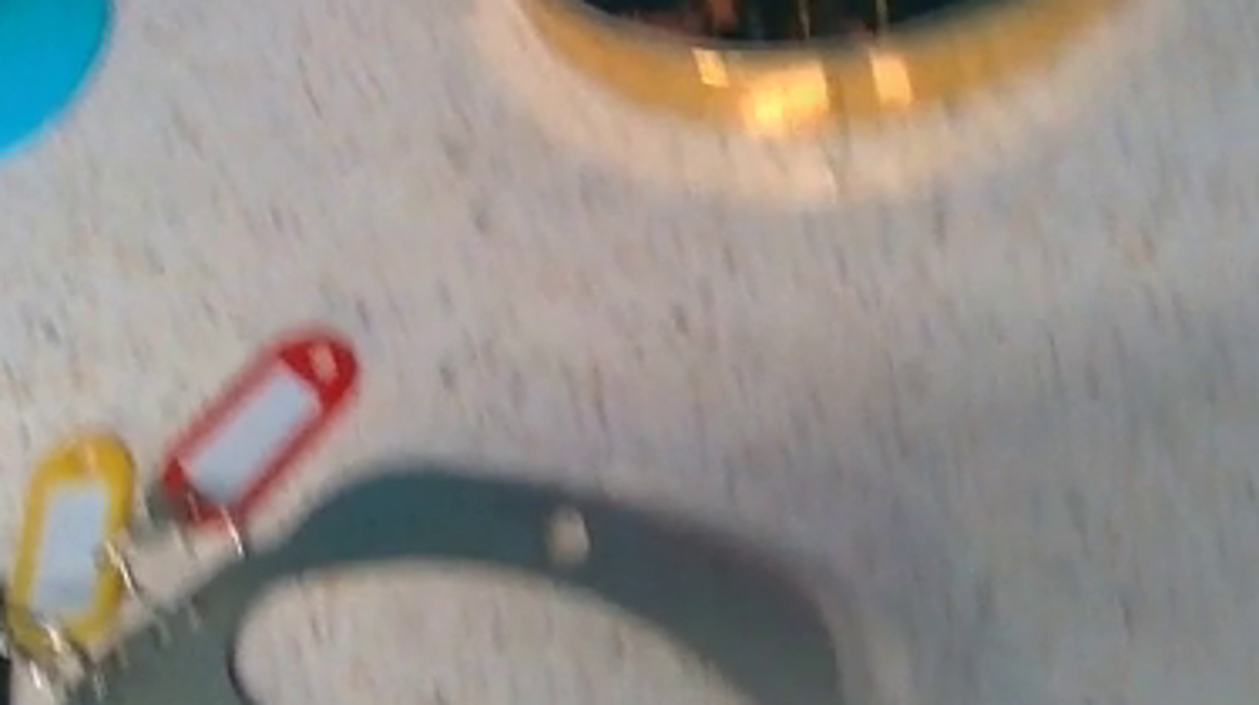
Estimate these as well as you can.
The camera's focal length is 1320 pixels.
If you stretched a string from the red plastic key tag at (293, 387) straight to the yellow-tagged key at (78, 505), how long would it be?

5.2 centimetres

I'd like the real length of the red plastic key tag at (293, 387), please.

5.0 centimetres

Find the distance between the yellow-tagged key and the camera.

27.6 centimetres

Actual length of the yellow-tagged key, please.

4.3 centimetres

